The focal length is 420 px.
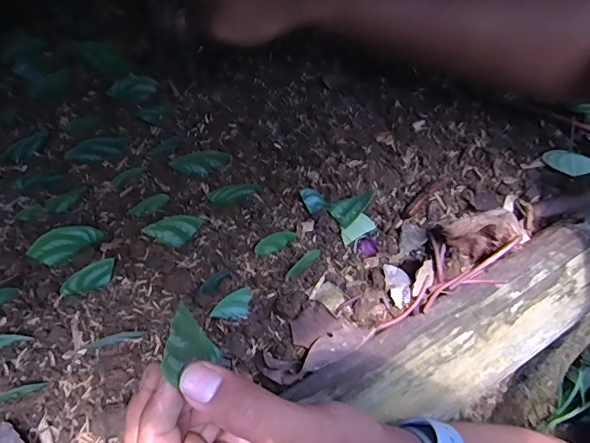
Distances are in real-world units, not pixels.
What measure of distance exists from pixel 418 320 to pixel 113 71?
1.253 feet

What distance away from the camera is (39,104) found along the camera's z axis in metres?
0.404

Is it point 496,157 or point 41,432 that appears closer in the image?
point 41,432

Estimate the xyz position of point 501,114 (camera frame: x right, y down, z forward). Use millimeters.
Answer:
(209, -109, 449)

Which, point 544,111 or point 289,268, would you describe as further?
point 544,111

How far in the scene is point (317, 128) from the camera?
17.05 inches

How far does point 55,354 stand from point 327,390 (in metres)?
0.200

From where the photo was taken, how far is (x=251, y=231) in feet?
1.171

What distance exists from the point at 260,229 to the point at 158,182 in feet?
0.332

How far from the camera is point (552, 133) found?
0.436 m

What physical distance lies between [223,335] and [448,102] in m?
0.331

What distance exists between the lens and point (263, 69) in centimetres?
46.8

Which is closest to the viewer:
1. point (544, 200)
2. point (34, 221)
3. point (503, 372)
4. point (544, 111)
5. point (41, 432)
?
point (41, 432)

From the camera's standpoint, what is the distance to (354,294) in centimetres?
33.1

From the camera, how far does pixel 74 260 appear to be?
1.098 ft

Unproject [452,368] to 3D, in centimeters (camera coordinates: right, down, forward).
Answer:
(10.5, 9.9, 29.5)

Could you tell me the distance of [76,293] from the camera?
316mm

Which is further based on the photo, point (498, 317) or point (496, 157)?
point (496, 157)

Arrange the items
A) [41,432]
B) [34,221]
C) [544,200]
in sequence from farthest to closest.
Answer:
[544,200] > [34,221] > [41,432]

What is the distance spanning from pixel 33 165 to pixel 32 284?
0.120 metres

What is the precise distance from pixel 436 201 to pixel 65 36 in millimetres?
436

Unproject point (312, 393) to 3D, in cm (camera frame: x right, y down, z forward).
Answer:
(1.1, 11.3, 28.1)

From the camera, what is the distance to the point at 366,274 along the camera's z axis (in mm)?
336
